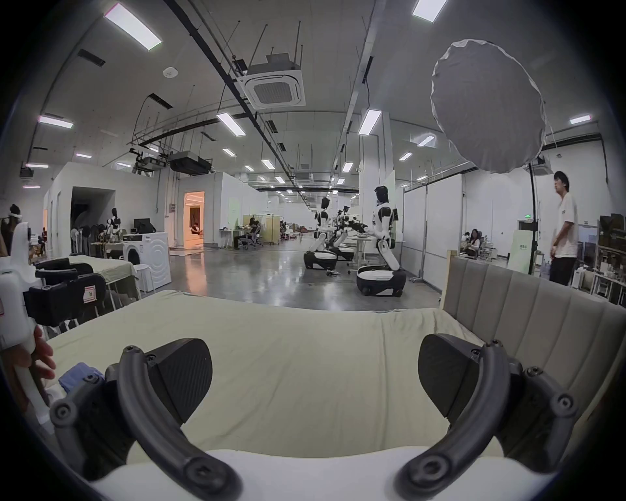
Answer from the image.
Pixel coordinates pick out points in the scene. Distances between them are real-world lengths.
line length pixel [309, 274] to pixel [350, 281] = 86 centimetres
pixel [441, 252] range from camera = 247 centimetres
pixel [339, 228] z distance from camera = 391 centimetres
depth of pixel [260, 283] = 304 centimetres
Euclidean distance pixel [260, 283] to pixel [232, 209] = 559 centimetres
